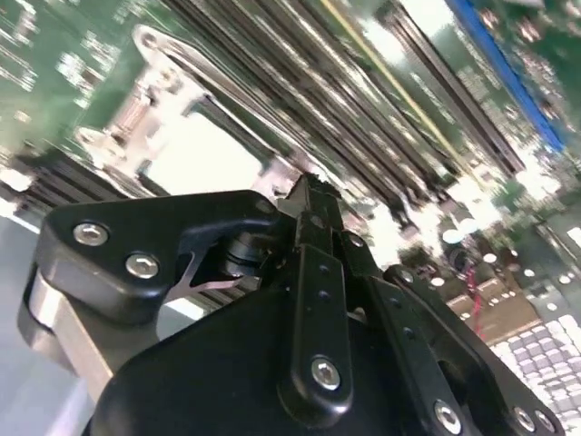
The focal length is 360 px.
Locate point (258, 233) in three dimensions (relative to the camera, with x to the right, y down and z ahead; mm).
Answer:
(-9, 5, 106)

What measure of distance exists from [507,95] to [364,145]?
0.059 meters

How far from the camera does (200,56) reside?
0.448 ft

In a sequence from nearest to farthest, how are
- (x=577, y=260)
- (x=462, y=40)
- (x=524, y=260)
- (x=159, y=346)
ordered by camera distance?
1. (x=159, y=346)
2. (x=462, y=40)
3. (x=577, y=260)
4. (x=524, y=260)

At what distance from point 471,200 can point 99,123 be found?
6.91 inches

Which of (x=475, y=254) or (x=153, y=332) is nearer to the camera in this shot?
(x=153, y=332)

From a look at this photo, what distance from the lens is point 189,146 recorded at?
6.04 inches

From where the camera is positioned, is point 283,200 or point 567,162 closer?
point 283,200

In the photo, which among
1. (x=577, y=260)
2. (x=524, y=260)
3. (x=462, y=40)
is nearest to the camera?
(x=462, y=40)

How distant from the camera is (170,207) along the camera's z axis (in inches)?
3.50

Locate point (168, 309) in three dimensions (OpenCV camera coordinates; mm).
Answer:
(-74, 57, 219)

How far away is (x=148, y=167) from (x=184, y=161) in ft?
0.059

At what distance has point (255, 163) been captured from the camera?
15.8 cm

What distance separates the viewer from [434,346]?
99 mm

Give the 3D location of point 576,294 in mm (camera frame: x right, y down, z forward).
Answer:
(135, 37, 167)

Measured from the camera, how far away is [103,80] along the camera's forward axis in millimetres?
145

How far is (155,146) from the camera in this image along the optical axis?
0.155 m

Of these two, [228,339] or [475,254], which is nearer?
[228,339]

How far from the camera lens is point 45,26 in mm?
134

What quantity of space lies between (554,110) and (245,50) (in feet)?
0.356

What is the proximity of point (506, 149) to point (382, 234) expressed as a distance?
69mm

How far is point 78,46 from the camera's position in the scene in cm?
13.8

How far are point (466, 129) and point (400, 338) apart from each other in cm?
10.3
